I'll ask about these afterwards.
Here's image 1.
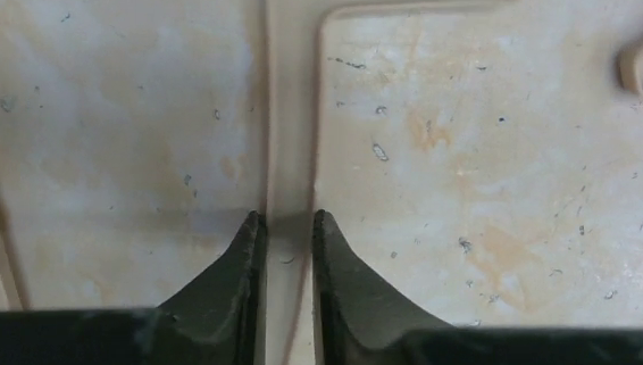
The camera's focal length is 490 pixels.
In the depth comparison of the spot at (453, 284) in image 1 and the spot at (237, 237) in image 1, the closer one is the spot at (237, 237) in image 1.
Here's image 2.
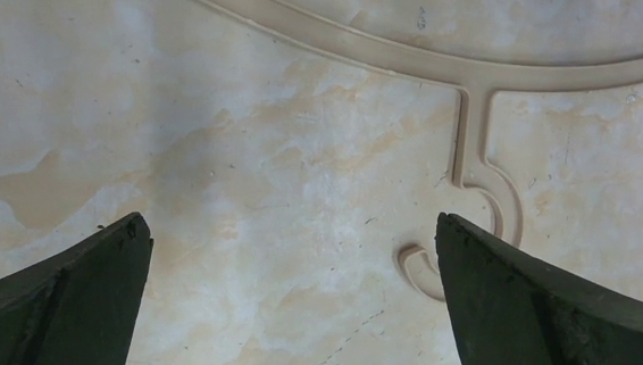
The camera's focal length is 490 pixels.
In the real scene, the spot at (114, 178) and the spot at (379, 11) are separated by 5.6 in, point to point.
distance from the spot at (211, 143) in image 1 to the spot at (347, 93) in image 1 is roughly 1.6 in
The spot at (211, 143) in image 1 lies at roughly 5.6 in from the camera.
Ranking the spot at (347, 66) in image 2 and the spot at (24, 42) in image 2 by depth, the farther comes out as the spot at (347, 66) in image 2.
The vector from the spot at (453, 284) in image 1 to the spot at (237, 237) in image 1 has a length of 3.2 in.
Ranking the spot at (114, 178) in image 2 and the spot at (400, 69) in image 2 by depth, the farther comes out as the spot at (400, 69) in image 2.
